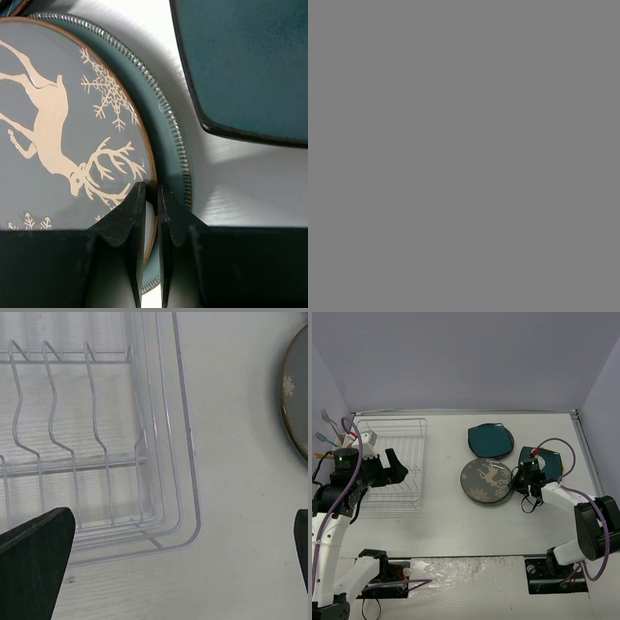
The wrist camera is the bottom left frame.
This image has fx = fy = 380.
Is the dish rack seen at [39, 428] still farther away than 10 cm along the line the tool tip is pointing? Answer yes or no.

yes

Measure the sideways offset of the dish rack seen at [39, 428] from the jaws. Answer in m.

0.150 m left

